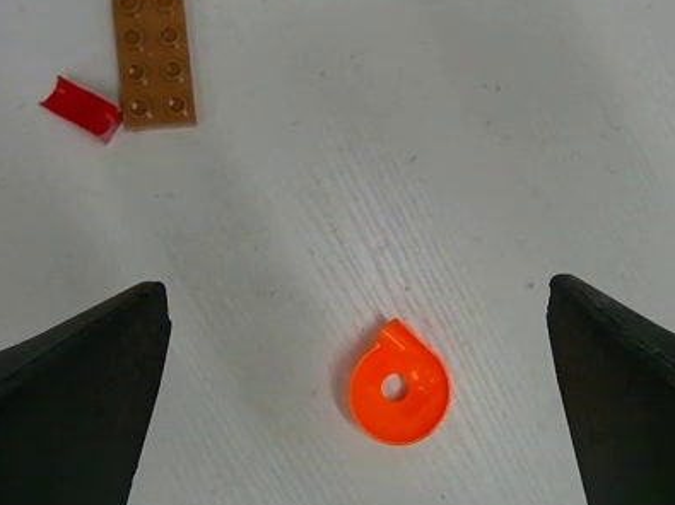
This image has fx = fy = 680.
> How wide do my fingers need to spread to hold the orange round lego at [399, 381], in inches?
1.8 inches
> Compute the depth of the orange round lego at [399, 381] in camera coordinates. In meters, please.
0.314 meters
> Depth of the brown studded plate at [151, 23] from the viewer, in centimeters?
30.5 centimeters
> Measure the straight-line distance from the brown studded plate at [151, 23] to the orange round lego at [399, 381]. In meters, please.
0.200 meters
